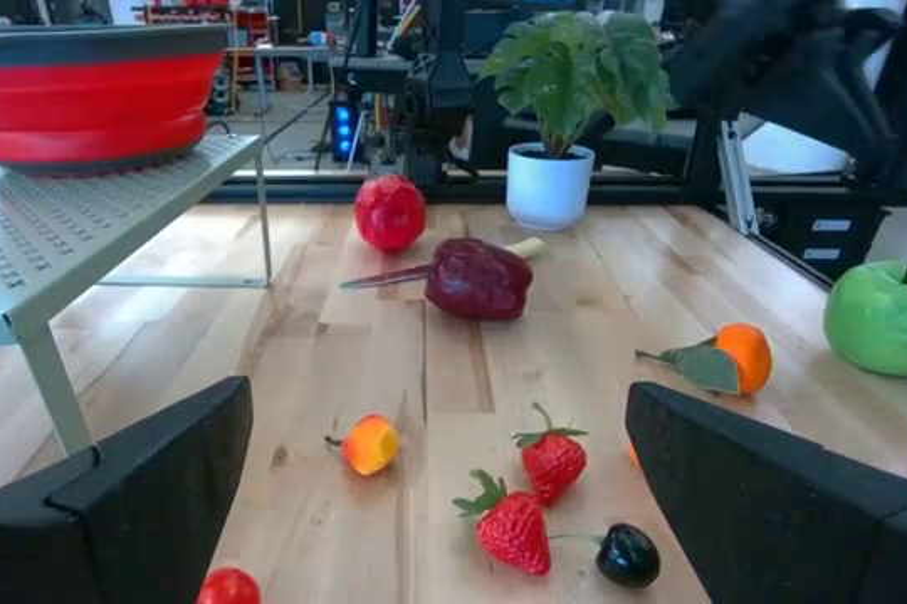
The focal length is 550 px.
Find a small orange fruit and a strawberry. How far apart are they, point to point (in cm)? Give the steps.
Small orange fruit: at (372, 443), depth: about 30.4 cm
Strawberry: at (513, 537), depth: about 24.9 cm
Offset in the image plane: about 7.3 cm
Depth offset = 30.4 - 24.9 = 5.5 cm
Straight-line distance = sqrt(offset in the image plane^2 + depth offset^2) = sqrt(7.3^2 + 5.5^2) = 9.1 cm
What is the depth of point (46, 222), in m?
0.27
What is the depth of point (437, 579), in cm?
25.6
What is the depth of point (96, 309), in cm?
48.7
